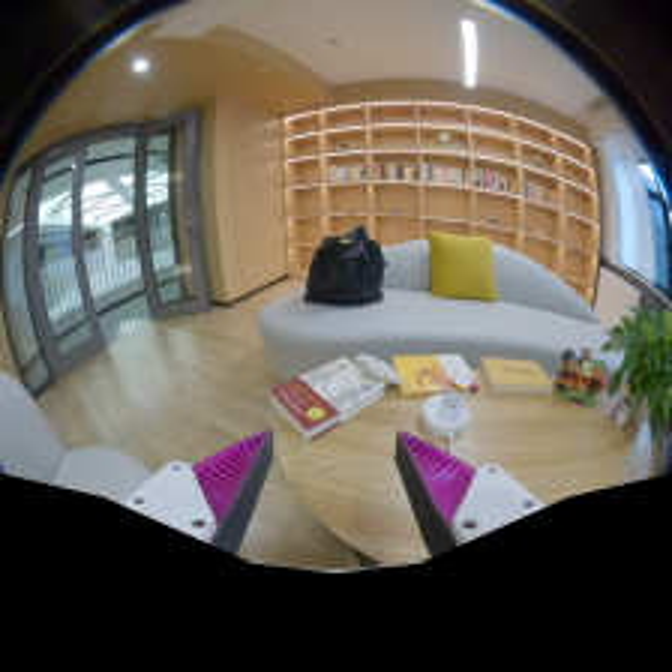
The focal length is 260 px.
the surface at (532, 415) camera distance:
463 millimetres
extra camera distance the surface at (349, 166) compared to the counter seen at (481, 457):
2226 millimetres
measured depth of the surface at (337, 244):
1065 millimetres
